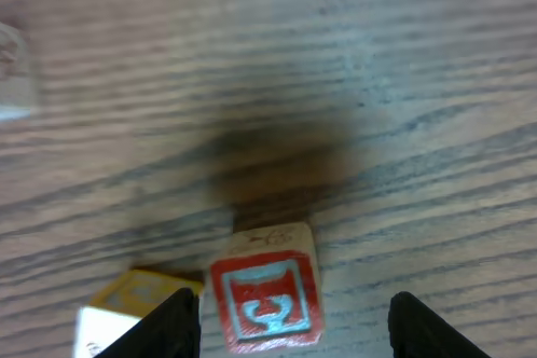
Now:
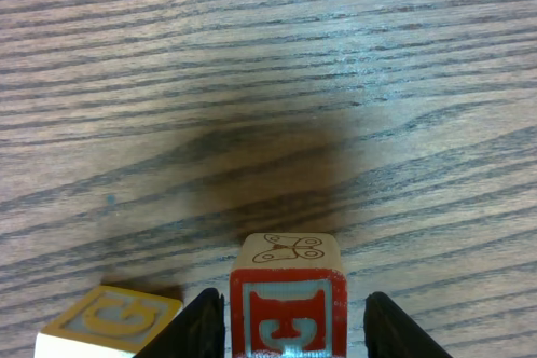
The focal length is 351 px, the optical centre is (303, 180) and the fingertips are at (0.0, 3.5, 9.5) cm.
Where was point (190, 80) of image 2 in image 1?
[213, 84]
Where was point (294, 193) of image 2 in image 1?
[306, 187]
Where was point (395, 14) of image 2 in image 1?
[397, 24]
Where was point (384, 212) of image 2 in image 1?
[387, 204]
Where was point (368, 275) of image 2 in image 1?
[372, 262]
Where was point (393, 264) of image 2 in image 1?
[395, 252]
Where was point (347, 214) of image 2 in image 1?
[354, 205]
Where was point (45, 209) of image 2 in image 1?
[83, 201]
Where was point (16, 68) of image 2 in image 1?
[60, 74]
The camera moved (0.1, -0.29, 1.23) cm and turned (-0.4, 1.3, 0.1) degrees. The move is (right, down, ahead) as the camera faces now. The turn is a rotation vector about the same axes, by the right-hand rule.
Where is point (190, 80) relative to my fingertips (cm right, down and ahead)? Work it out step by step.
In image 1: (213, 84)
Lens distortion: small
With the camera's turn undone = (213, 84) rotated by (0.4, -1.3, -0.1) degrees = (204, 81)
Shift in x = 204 − 190 = 14 px
Pixels from centre = 204 − 303 = -99 px
Depth = (focal length × move right − pixels from centre × move ahead) ÷ shift = (351 × 0.1 − (-99) × 1.23) ÷ 14 = (35.1 − (-121.77)) ÷ 14 = 156.87 ÷ 14 = 11.2 cm
Right of the camera = (x − centre x) × depth ÷ focal length = (190 − 303) × 11.2 ÷ 351 = -3.6 cm
Down from the camera = (y − centre y) × depth ÷ focal length = (80 − 180) × 11.2 ÷ 351 = -3.2 cm
From the fingertips = (right, down, depth) − fingertips = (-3.6, -3.2, 11.2) − (0.0, 3.5, 9.5) = (-3.6, -6.7, 1.7) cm
Between the fingers? no
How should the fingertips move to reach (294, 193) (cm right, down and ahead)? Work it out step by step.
In image 1: (306, 187)
Lens distortion: small
With the camera's turn undone = (306, 187) rotated by (0.4, -1.3, -0.1) degrees = (298, 185)
Shift in y = 185 − 193 = -8 px, too small to triangulate
Depth ≈ 11.6 cm
Right of the camera = (x − centre x) × depth ÷ focal length = (294 − 303) × 11.6 ÷ 351 = -0.3 cm
Down from the camera = (y − centre y) × depth ÷ focal length = (193 − 180) × 11.6 ÷ 351 = 0.4 cm
From the fingertips = (right, down, depth) − fingertips = (-0.3, 0.4, 11.6) − (0.0, 3.5, 9.5) = (-0.3, -3.1, 2.1) cm
Between the fingers? no
